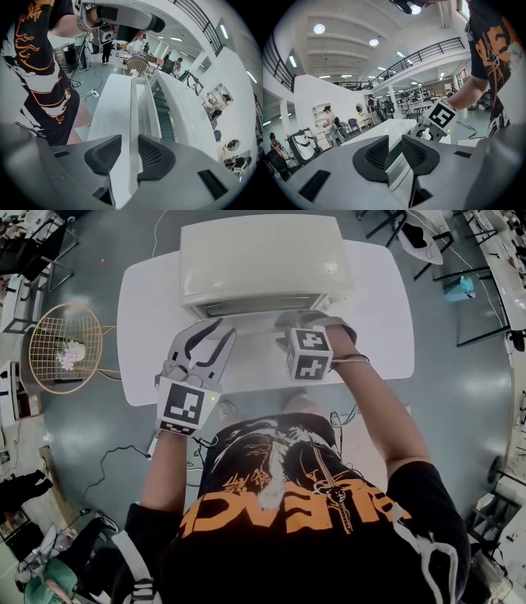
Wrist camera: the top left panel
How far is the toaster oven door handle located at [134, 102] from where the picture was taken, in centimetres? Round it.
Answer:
13cm
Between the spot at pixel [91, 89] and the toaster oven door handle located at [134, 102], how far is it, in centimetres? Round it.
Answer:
146cm
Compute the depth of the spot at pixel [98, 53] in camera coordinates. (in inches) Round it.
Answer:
101in
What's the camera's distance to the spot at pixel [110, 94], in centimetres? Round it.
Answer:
43cm
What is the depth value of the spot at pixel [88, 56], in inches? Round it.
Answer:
72in
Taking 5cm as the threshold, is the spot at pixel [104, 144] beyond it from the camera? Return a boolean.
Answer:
true
